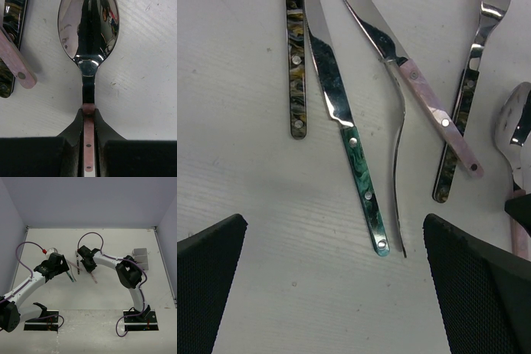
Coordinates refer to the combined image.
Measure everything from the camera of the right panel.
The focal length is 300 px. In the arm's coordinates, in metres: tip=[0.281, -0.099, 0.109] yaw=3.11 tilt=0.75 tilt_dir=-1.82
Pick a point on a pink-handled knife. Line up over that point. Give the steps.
Pink-handled knife: pixel (441, 126)
Spot straight below the gripper: (309, 201)
Gap right in the picture ≈ 0.105 m
Gap up in the picture ≈ 0.062 m
Picture right, in the arm's axes = (cos(yaw), sin(yaw)) = (cos(3.11), sin(3.11)) = (-1.000, 0.032)
Picture up, in the arm's axes = (-sin(yaw), cos(yaw)) = (-0.032, -1.000)
Move = gap right × picture right + gap up × picture up = 0.105 × (-1.000, 0.032) + 0.062 × (-0.032, -1.000) = (-0.107, -0.059) m
Goal = tip + move = (0.281, -0.099) + (-0.107, -0.059) = (0.174, -0.158) m
Length of the move = √((-0.107)² + (-0.059)²) = 0.122 m
Lined up before the move (within 0.02 m)? 0.122 ≥ 0.02, so no
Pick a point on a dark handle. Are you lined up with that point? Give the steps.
Dark handle: pixel (296, 76)
Spot straight below the gripper: (309, 201)
Gap right in the picture ≈ -0.011 m
Gap up in the picture ≈ 0.096 m
Picture right, in the arm's axes = (cos(yaw), sin(yaw)) = (cos(3.11), sin(3.11)) = (-1.000, 0.032)
Picture up, in the arm's axes = (-sin(yaw), cos(yaw)) = (-0.032, -1.000)
Move = gap right × picture right + gap up × picture up = -0.011 × (-1.000, 0.032) + 0.096 × (-0.032, -1.000) = (0.008, -0.096) m
Goal = tip + move = (0.281, -0.099) + (0.008, -0.096) = (0.289, -0.195) m
Length of the move = √(0.008² + (-0.096)²) = 0.096 m
Lined up (within 0.02 m)? 0.096 ≥ 0.02, so no
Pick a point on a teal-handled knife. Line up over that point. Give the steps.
Teal-handled knife: pixel (361, 172)
Spot straight below the gripper: (309, 201)
Gap right in the picture ≈ 0.040 m
Gap up in the picture ≈ 0.024 m
Picture right, in the arm's axes = (cos(yaw), sin(yaw)) = (cos(3.11), sin(3.11)) = (-1.000, 0.032)
Picture up, in the arm's axes = (-sin(yaw), cos(yaw)) = (-0.032, -1.000)
Move = gap right × picture right + gap up × picture up = 0.040 × (-1.000, 0.032) + 0.024 × (-0.032, -1.000) = (-0.041, -0.023) m
Goal = tip + move = (0.281, -0.099) + (-0.041, -0.023) = (0.240, -0.122) m
Length of the move = √((-0.041)² + (-0.023)²) = 0.047 m
Lined up before the move (within 0.02 m)? 0.047 ≥ 0.02, so no
